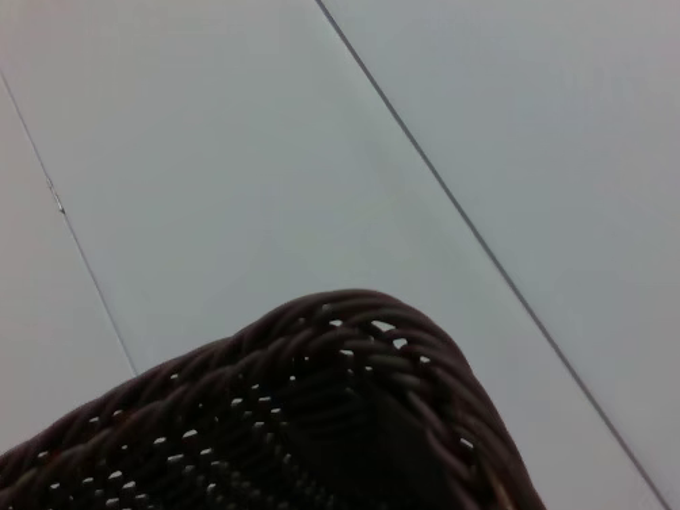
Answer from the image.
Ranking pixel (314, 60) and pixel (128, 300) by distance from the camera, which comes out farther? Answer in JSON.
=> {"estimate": "pixel (128, 300)"}
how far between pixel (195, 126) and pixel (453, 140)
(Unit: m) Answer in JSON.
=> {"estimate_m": 0.269}
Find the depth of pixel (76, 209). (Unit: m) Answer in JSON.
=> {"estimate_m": 0.844}
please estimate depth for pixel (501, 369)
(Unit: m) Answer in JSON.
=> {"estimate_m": 0.513}
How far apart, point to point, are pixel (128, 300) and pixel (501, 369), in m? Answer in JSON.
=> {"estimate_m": 0.404}
